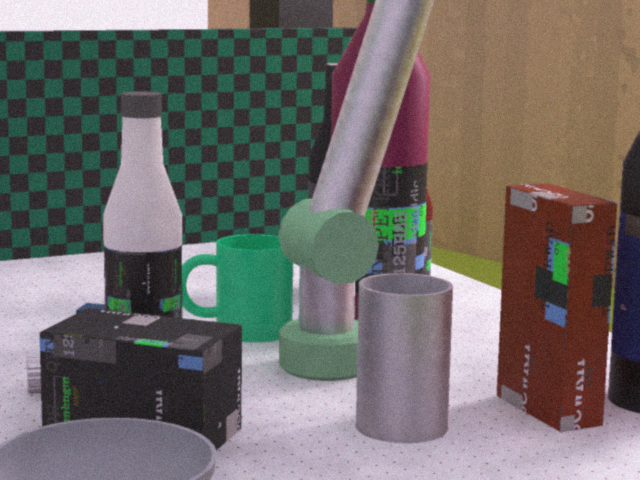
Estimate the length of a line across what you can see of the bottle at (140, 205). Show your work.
Actual size ≈ 5.3 cm
Endpoints: (107, 205), (177, 205)
Size in the image = 177 − 107 = 70 px
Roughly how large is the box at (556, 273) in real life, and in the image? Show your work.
Actual size ≈ 17.5 cm
Endpoints: (547, 424), (562, 187)
Size in the image = √((562 − 547)² + (424 − 187)²) = 237 px
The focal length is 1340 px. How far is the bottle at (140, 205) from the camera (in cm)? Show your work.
Depth = focal length × actual size / size in the image = 1340 × 5.3 / 70 = 101.5 cm
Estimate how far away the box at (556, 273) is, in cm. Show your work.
Depth = focal length × actual size / size in the image = 1340 × 17.5 / 237 = 98.9 cm
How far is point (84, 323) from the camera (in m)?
0.942
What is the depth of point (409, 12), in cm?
105.7
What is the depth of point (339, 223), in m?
1.055
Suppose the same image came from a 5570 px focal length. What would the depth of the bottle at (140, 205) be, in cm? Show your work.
Depth = focal length × actual size / size in the image = 5570 × 5.3 / 70 = 421.7 cm
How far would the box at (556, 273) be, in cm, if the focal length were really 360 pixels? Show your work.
Depth = focal length × actual size / size in the image = 360 × 17.5 / 237 = 26.6 cm
